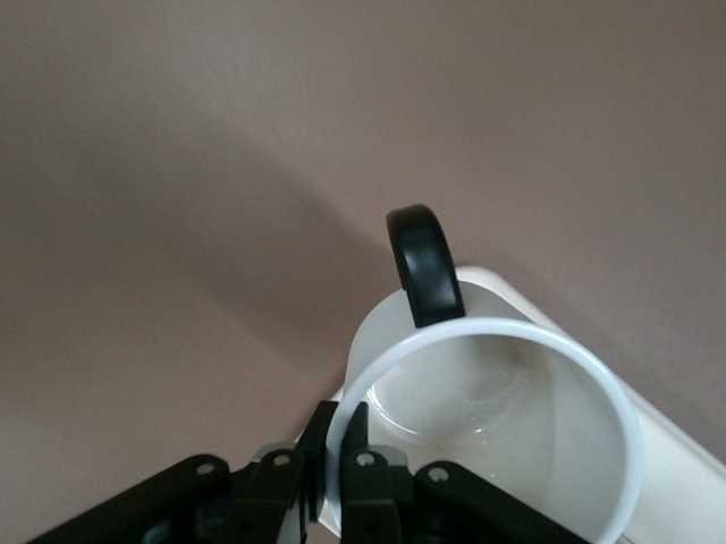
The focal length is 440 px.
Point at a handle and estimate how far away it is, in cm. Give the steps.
Location: (424, 265)
Edges: (409, 206), (440, 322)
Size in the image = sqrt((440 - 409)^2 + (322 - 206)^2) = 120 px
Physical size: about 3.6 cm
Depth = focal length * physical size / size in the image = 440 * 3.6 / 120 = 13.2 cm
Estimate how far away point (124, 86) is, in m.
0.32
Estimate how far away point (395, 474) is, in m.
0.12
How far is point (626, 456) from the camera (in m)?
0.13
